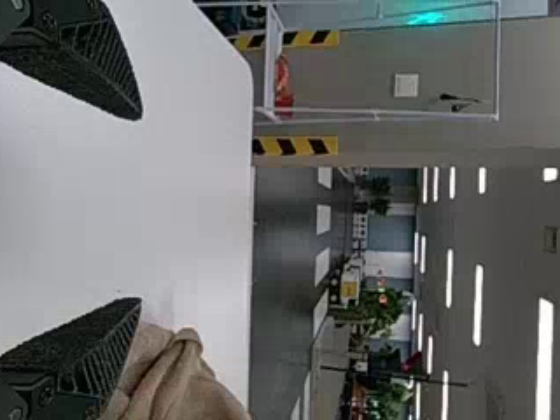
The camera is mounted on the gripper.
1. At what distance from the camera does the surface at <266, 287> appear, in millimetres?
3778
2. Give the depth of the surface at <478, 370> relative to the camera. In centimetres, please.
578.0
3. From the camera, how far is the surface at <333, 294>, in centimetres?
906.3
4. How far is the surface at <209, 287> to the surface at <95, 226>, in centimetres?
23.8
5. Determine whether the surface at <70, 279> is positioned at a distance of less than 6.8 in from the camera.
No.
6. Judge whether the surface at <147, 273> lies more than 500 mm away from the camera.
No.
